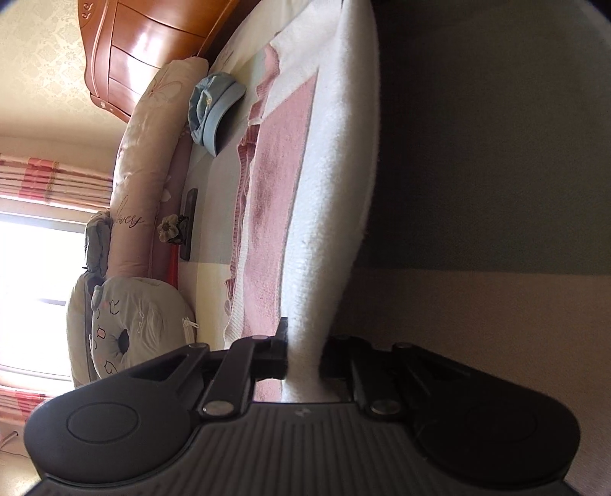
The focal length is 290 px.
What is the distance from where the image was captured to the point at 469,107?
0.410 ft

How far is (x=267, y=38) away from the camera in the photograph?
1.346ft

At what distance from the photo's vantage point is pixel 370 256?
181mm

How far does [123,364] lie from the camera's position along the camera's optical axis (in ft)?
1.722

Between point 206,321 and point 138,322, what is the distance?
0.603 feet

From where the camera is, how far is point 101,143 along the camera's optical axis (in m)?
1.830

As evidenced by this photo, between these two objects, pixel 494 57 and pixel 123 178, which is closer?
pixel 494 57

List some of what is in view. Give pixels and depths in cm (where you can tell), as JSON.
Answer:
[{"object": "grey-and-beige bedspread", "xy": [497, 191], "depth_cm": 11.4}, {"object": "white-and-pink sweater", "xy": [325, 172]}]

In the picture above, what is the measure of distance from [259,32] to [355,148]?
0.579 metres

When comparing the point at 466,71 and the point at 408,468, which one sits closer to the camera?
the point at 408,468

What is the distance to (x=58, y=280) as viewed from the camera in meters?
1.774

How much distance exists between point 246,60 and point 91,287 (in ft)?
2.288

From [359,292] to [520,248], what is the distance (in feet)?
0.351

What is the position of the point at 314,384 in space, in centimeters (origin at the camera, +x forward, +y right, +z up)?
(10.2, 0.5, -4.9)

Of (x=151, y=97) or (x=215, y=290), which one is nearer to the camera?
(x=215, y=290)

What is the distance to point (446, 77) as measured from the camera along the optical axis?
13.6 cm

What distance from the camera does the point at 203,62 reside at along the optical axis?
2.365 feet

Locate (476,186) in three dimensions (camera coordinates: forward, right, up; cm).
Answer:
(12.4, 8.9, 3.7)
